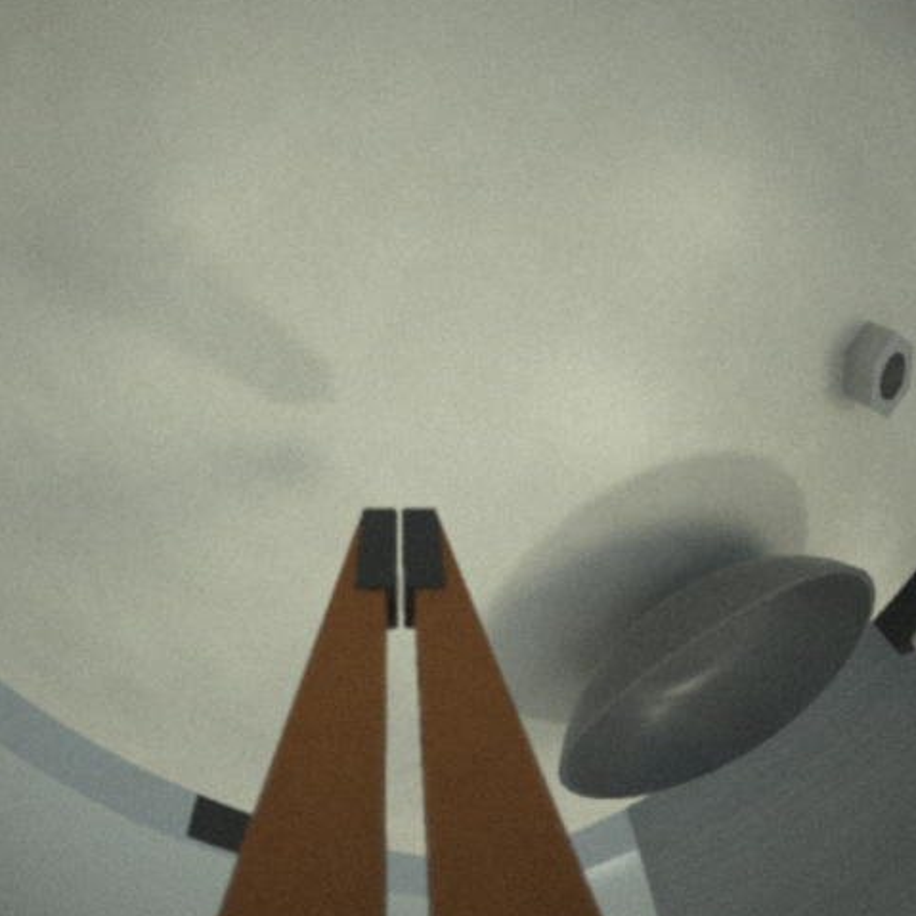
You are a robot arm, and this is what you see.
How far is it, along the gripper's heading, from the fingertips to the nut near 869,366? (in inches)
1.1 in
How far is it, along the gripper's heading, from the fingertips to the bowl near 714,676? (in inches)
1.3 in
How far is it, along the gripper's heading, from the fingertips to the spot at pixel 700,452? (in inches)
1.6 in
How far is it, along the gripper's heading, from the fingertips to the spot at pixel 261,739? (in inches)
1.7 in
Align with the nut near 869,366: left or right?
right
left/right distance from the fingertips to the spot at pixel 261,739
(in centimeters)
7.8 cm to the left
